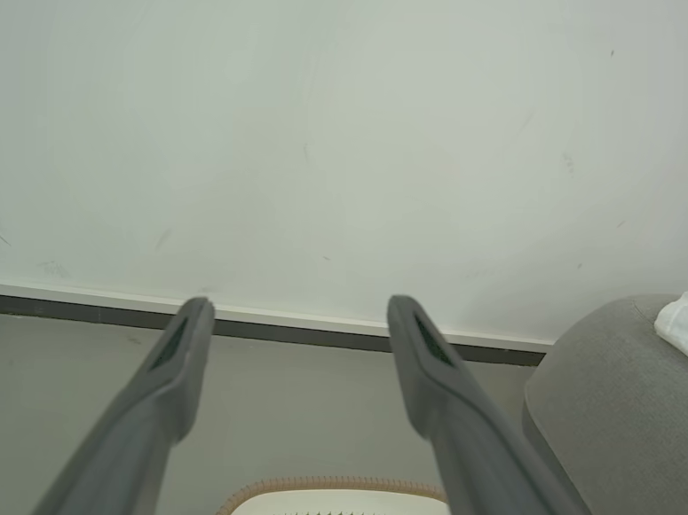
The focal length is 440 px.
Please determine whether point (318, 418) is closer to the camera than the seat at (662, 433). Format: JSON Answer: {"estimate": false}
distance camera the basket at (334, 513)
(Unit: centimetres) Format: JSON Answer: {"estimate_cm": 46.4}
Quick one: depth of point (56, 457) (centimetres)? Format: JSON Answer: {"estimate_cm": 51.3}
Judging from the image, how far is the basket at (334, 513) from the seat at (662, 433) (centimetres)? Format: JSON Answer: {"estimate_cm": 37.0}
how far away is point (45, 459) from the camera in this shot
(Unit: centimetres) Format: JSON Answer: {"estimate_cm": 50.7}
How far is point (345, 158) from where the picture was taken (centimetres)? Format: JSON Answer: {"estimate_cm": 66.7}
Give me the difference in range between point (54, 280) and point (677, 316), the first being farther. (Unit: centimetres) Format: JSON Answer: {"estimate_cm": 13.8}
